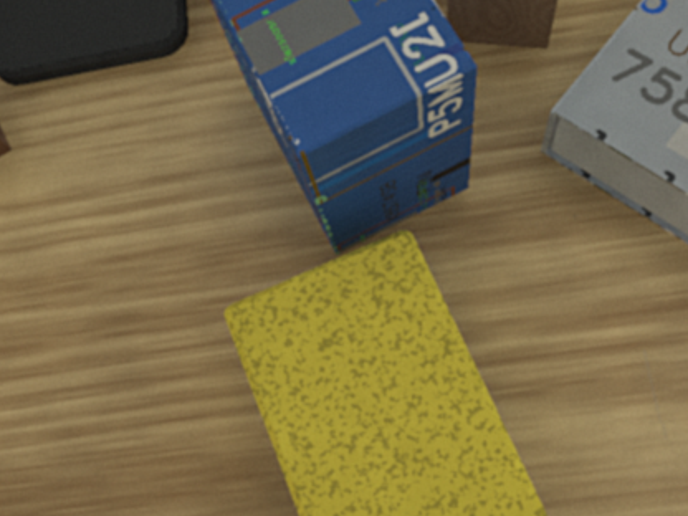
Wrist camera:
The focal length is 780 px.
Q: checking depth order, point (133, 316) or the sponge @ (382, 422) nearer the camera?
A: sponge @ (382, 422)
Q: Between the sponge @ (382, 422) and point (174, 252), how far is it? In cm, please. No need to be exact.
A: 10
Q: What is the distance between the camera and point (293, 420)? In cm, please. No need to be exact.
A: 20
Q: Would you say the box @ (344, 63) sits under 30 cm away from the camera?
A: Yep.
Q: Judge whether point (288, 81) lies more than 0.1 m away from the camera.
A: Yep.
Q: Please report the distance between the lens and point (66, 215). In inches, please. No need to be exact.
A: 10
